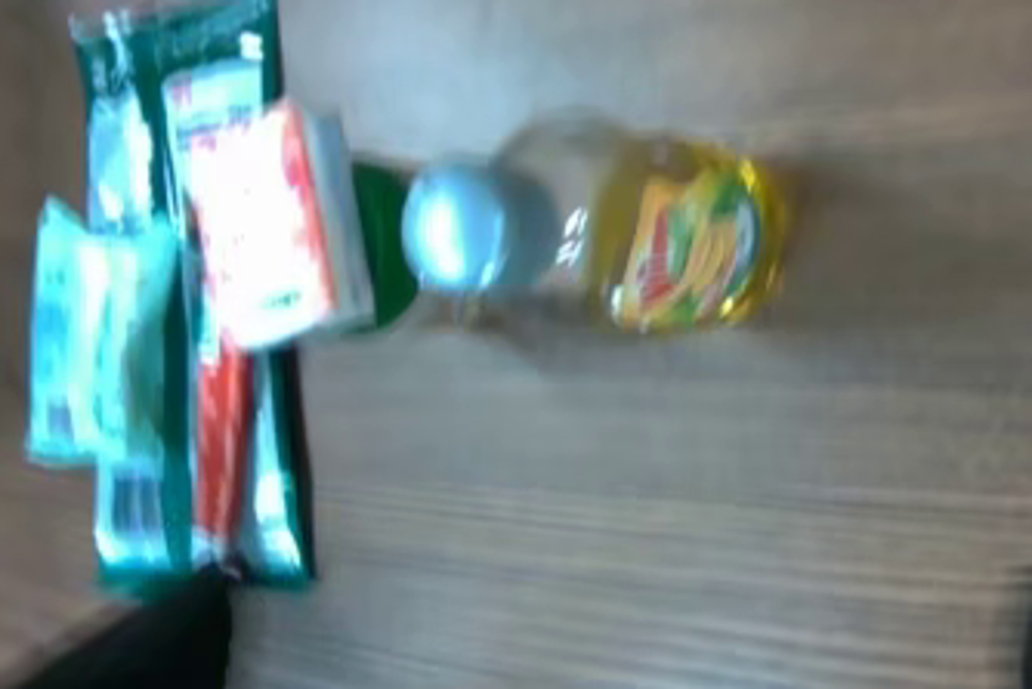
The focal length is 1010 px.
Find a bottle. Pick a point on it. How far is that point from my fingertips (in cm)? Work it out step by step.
Where the fingertips would meet: at (624, 613), depth: about 9.5 cm
Bottle: at (607, 227), depth: about 25.7 cm
Forward = object depth - fingertip depth = 25.7 - 9.5 = 16.2 cm
Right of the fingertips: about -0.5 cm
Down from the fingertips: about -3.9 cm
Distance = sqrt(forward^2 + right^2 + down^2) = sqrt(16.2^2 + (-0.5)^2 + (-3.9)^2) = 16.7 cm
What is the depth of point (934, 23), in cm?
33.6
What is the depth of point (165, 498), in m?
0.493
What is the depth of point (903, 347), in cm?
33.9
